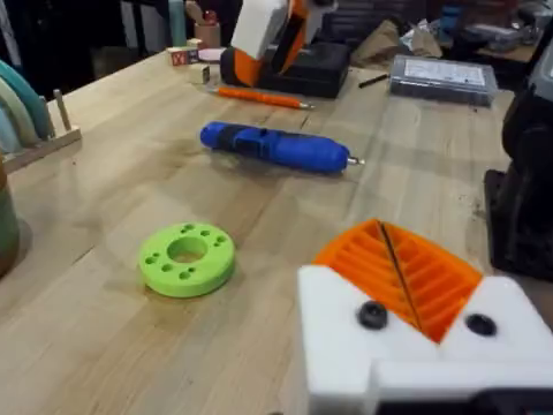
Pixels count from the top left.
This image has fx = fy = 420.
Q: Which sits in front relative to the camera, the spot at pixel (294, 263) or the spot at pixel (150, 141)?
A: The spot at pixel (294, 263).
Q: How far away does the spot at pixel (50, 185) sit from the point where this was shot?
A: ~51.1 centimeters.
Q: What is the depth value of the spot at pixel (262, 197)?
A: ~50.5 centimeters.
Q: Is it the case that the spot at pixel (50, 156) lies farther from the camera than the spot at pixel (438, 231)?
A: Yes.
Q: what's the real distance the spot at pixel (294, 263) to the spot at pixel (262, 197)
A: ~11.8 centimeters.
